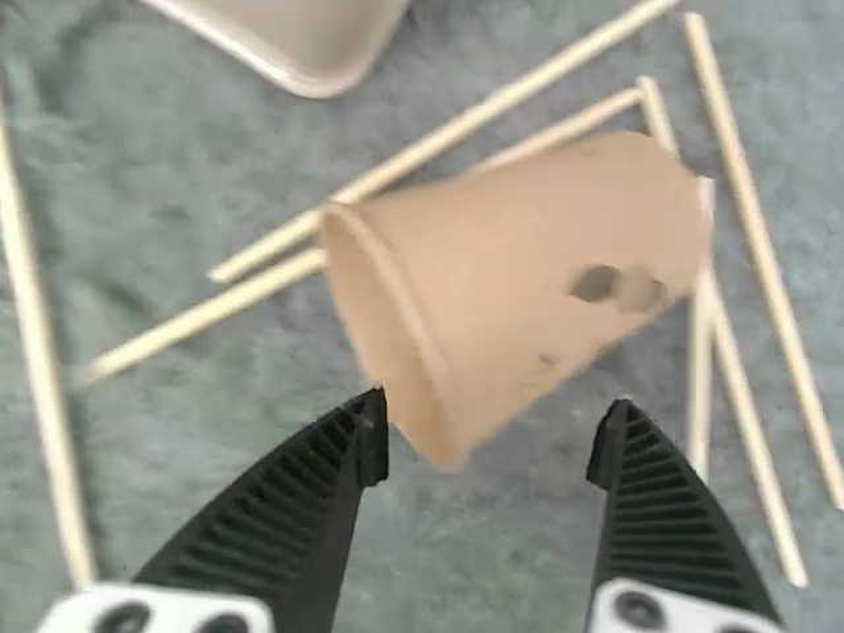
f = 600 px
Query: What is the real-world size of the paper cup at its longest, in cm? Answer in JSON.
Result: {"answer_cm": 10}
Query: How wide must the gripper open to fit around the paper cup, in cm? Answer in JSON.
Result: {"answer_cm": 6}
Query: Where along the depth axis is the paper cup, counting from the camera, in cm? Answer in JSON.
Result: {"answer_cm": 13}
